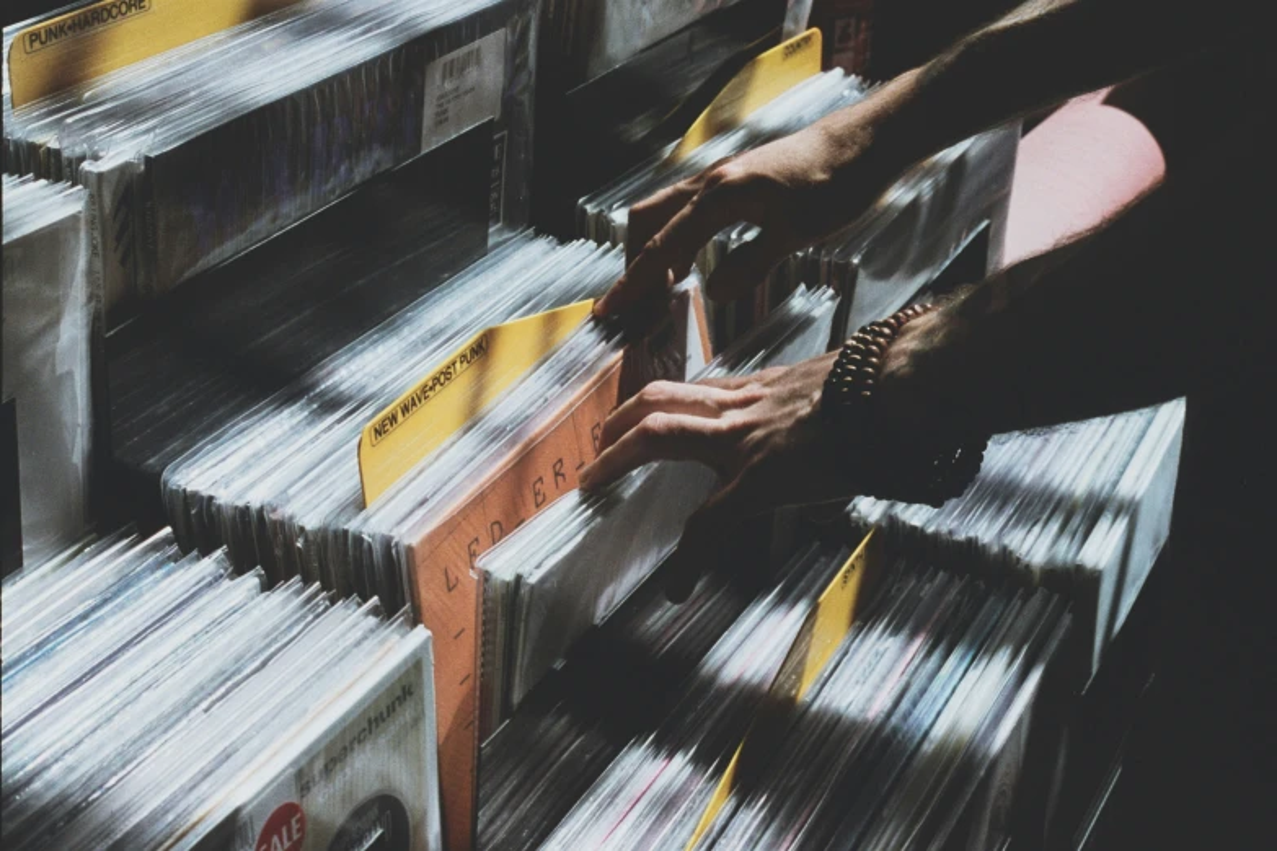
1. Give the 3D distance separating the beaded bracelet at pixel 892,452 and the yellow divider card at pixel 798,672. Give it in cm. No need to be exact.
Approx. 17 centimetres
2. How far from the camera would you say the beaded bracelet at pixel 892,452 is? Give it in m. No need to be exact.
Approx. 1.32 metres
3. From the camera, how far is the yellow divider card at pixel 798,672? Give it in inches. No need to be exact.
Approx. 55 inches
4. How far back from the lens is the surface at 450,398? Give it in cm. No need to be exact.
Approx. 129 centimetres
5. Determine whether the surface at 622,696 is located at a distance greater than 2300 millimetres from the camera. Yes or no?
No
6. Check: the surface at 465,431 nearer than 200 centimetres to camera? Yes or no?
Yes
